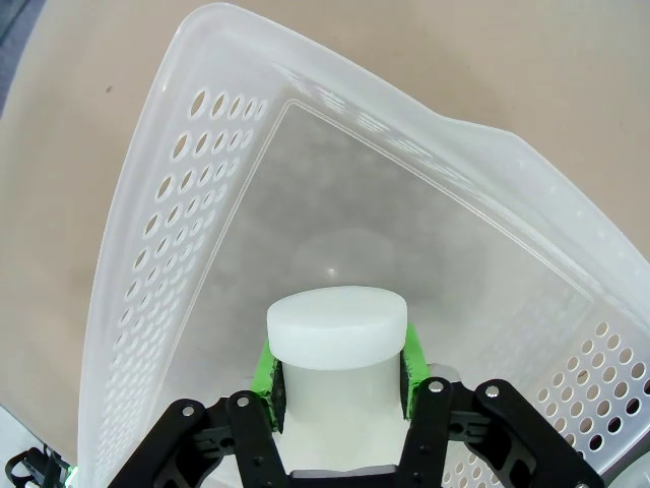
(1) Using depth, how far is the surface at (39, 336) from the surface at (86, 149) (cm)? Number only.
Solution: 14.9
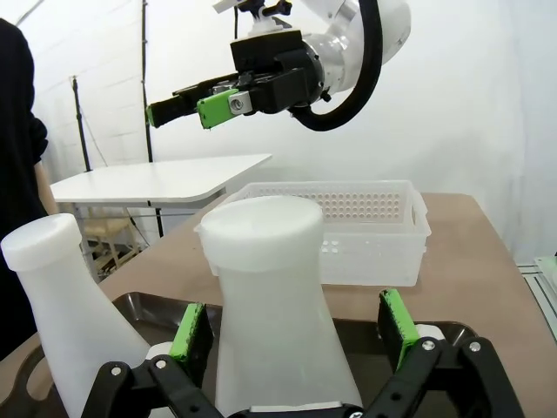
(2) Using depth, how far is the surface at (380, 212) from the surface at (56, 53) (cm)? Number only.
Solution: 309.2
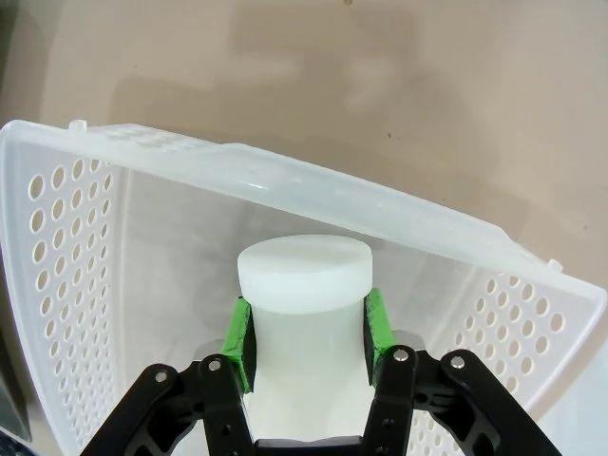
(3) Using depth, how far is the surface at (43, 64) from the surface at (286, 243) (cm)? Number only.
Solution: 14.8
